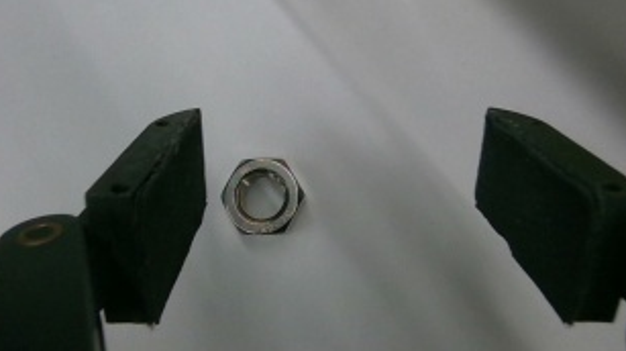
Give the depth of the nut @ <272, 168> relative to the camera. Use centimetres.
13.4
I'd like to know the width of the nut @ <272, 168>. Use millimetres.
21
